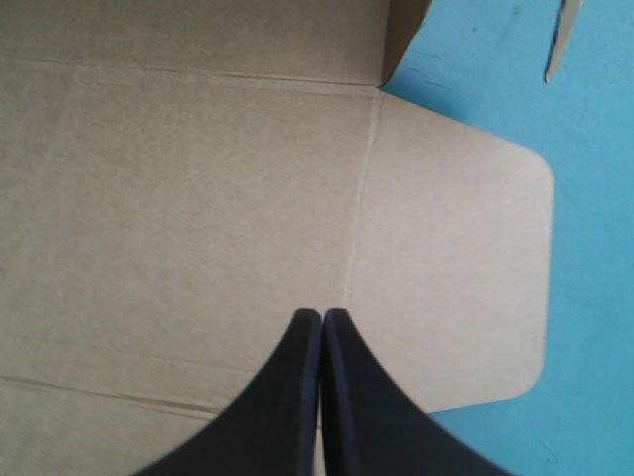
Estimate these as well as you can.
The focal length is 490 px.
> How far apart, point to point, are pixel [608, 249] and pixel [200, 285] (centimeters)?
~24.8 centimetres
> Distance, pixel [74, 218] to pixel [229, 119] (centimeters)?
~10.6 centimetres
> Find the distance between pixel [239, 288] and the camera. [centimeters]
~27.5 centimetres
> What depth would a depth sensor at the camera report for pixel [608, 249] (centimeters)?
~30.5 centimetres
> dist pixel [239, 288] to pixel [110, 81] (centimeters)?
~15.2 centimetres
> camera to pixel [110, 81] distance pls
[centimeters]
~30.4 centimetres
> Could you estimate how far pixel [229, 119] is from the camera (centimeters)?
~30.4 centimetres
